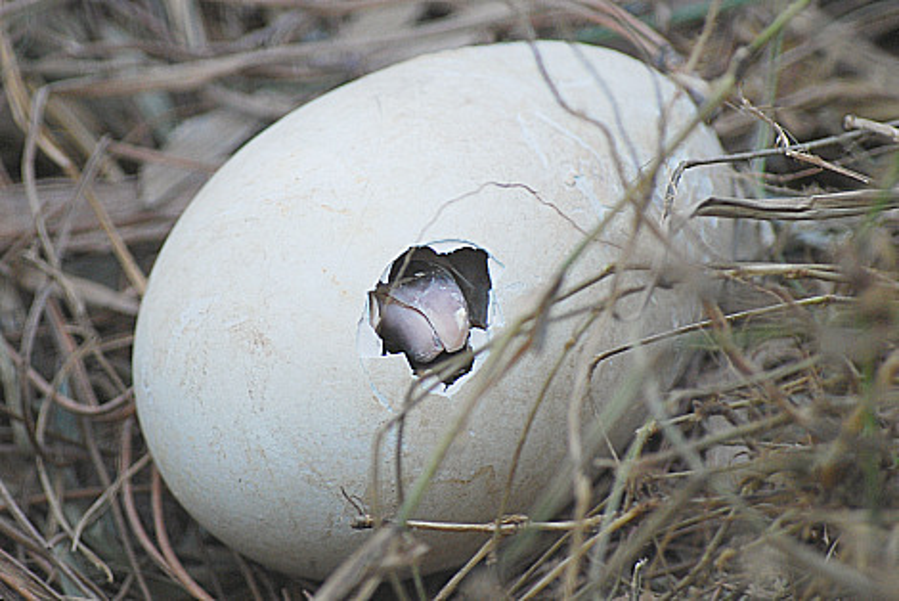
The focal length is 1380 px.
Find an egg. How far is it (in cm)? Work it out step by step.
Position in the image: (410, 295)
Endpoints: (169, 479), (685, 94)
Size in the image = √((685 - 169)² + (479 - 94)²) = 644 px
Actual size ≈ 10.0 cm
Depth = focal length · actual size / size in the image = 1380 · 10.0 / 644 = 21.4 cm
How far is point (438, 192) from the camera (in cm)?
21.2
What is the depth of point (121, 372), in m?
0.272
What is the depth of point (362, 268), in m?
0.208
